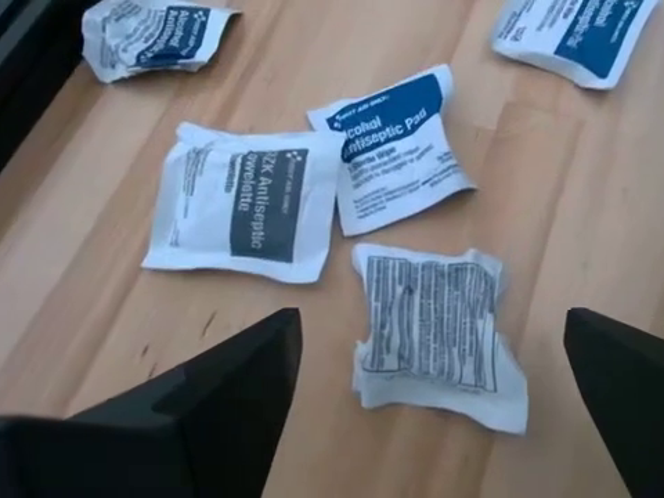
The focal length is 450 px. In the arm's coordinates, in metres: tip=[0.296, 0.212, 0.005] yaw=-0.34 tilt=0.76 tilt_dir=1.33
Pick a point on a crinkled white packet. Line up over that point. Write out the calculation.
Crinkled white packet: pixel (429, 332)
Going straight down, the gripper lands at: (440, 340)
Gap right in the picture ≈ -0.003 m
Gap up in the picture ≈ 0.002 m
Picture right, in the arm's axes = (cos(yaw), sin(yaw)) = (cos(-0.34), sin(-0.34)) = (0.943, -0.333)
Picture up, in the arm's axes = (-sin(yaw), cos(yaw)) = (0.333, 0.943)
Move = gap right · picture right + gap up · picture up = -0.003 · (0.943, -0.333) + 0.002 · (0.333, 0.943) = (-0.002, 0.003) m
Target = tip + move = (0.296, 0.212) + (-0.002, 0.003) = (0.294, 0.215) m
Distance to move = √((-0.002)² + 0.003²) = 0.004 m
Already lined up (within 0.02 m)? 0.004 < 0.02, so yes
